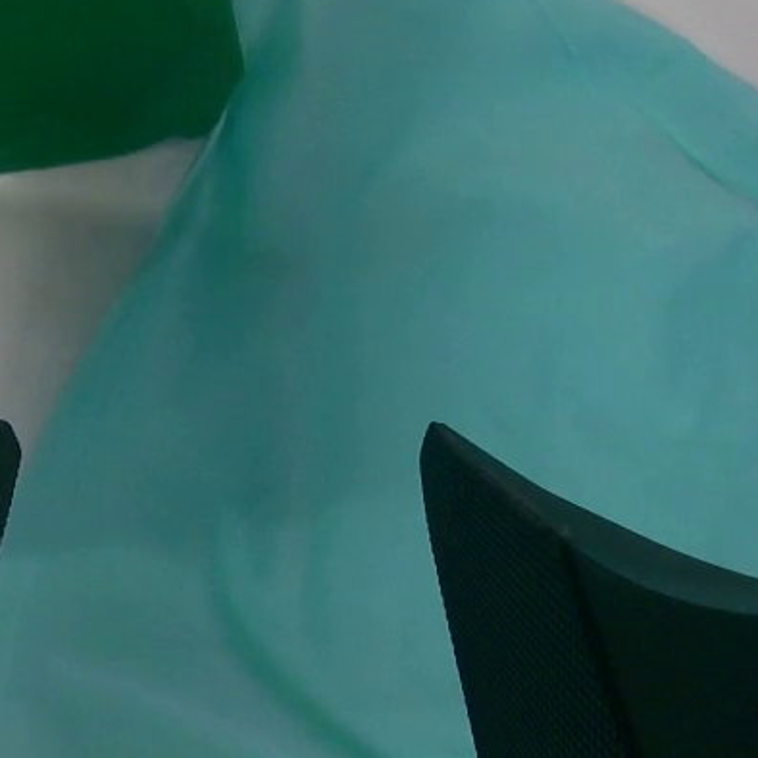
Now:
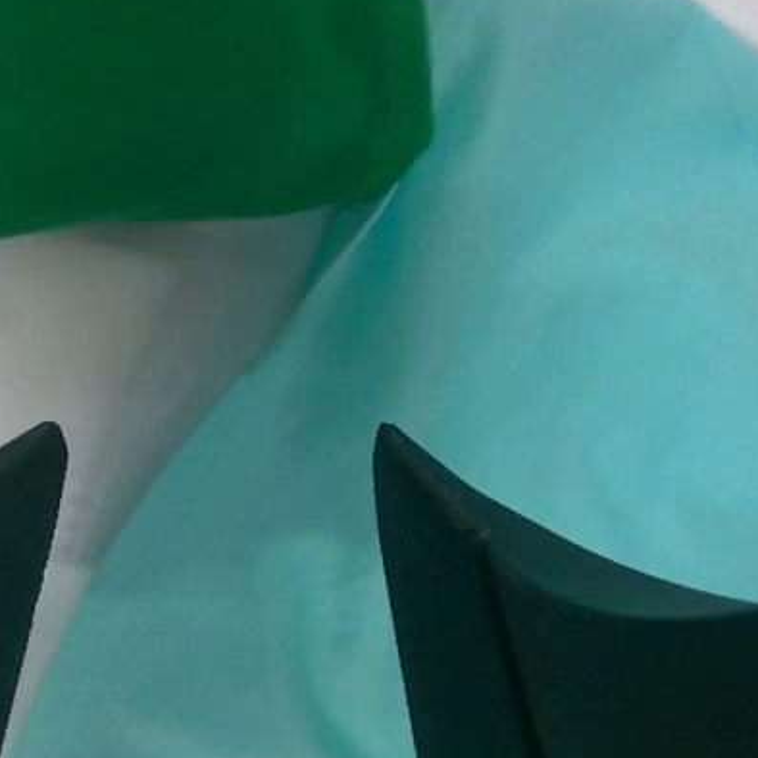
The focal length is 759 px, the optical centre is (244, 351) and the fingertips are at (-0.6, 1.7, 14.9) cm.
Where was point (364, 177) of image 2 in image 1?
[187, 117]
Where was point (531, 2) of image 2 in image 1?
out of view
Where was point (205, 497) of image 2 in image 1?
[111, 434]
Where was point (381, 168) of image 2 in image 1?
[202, 107]
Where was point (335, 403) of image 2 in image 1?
[221, 330]
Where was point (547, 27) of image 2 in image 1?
out of view
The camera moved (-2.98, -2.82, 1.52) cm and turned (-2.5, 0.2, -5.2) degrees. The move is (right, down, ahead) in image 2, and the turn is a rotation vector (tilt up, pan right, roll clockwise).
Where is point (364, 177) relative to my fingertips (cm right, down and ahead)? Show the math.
Same point in image 1: (187, 117)
Lens distortion: small
With the camera's turn undone = (187, 117) rotated by (2.5, -0.2, 5.2) degrees = (207, 76)
Parallax in x = 207 - 364 = -157 px
Pixels from centre = 207 - 244 = -37 px
Depth = (focal length * move right - pixels from centre * move ahead) / parallax = (759 * (-2.98) - (-37) * 1.52) / (-157) = (-2261.82 - (-56.24)) / (-157) = -2205.58 / (-157) = 14.0 cm
Right of the camera = (x - centre x) * depth / focal length = (364 - 244) * 14.0 / 759 = 2.2 cm
Down from the camera = (y - centre y) * depth / focal length = (177 - 351) * 14.0 / 759 = -3.2 cm
Offset = (right, down, depth) - fingertips = (2.2, -3.2, 14.0) - (-0.6, 1.7, 14.9) = (2.8, -4.9, -0.9) cm
Between the fingers? no
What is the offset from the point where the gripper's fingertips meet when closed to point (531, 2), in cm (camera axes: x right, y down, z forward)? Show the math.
Same point in image 1: out of view, so can't triangulate
Estimated depth: about 17.2 cm
Right of the camera = (x - centre x) * depth / focal length = (531 - 244) * 17.2 / 759 = 6.5 cm
Down from the camera = (y - centre y) * depth / focal length = (2 - 351) * 17.2 / 759 = -7.9 cm
Offset = (right, down, depth) - fingertips = (6.5, -7.9, 17.2) - (-0.6, 1.7, 14.9) = (7.1, -9.6, 2.3) cm
Between the fingers? no
